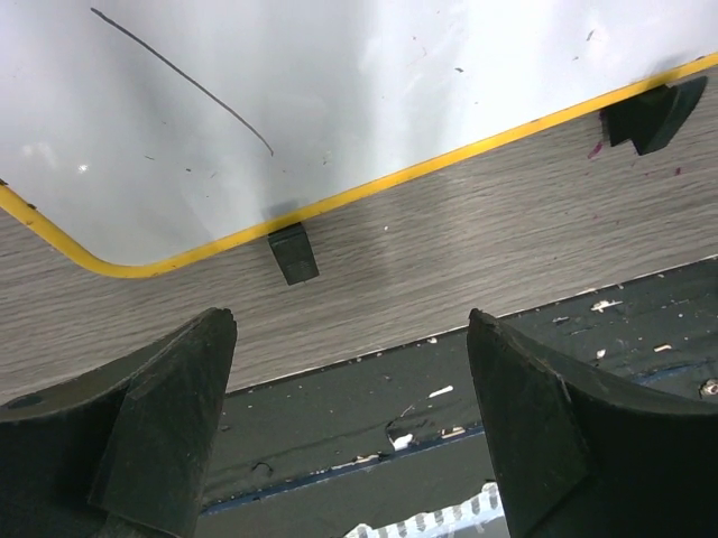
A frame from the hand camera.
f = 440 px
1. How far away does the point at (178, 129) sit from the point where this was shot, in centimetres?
11.8
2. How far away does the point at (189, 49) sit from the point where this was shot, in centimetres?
10.3
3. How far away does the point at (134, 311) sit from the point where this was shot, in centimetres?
18.4
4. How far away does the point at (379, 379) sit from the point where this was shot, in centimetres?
21.5
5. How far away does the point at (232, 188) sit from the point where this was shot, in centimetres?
14.0
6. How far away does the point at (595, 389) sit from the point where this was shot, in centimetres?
8.3
